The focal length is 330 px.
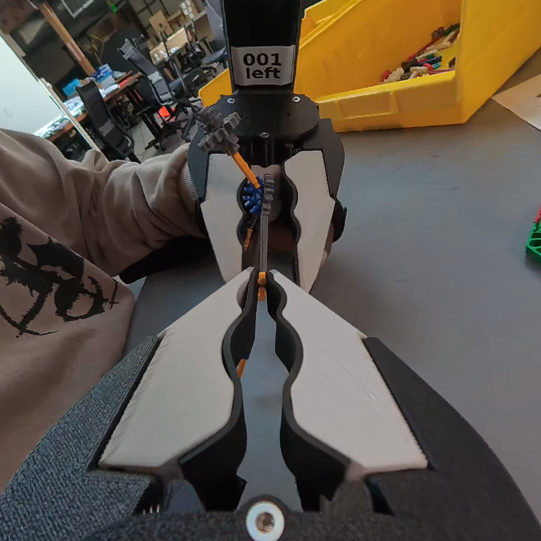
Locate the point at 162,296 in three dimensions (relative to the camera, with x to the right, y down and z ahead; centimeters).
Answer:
(-12.2, 3.3, 37.0)

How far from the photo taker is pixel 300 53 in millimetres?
444

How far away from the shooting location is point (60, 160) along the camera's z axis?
0.362 metres

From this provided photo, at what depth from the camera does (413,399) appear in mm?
75

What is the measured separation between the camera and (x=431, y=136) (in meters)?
0.355

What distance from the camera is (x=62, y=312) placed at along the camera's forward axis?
0.293 meters

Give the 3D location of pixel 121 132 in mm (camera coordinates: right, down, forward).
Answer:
(-1599, -1416, 3745)

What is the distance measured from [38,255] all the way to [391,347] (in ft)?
0.981

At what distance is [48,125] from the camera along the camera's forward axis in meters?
2.836

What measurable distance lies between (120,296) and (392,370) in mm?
336

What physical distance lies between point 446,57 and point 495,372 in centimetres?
46.3

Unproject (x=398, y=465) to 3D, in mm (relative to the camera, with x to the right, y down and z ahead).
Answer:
(24, 38, 61)

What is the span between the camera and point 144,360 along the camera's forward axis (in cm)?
8.5

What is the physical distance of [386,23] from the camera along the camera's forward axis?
1.650 feet

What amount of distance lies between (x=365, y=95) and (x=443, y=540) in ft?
1.327

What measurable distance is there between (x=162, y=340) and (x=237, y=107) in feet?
0.624

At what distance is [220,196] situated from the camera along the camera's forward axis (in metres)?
0.196

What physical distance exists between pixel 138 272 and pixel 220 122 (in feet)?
1.028
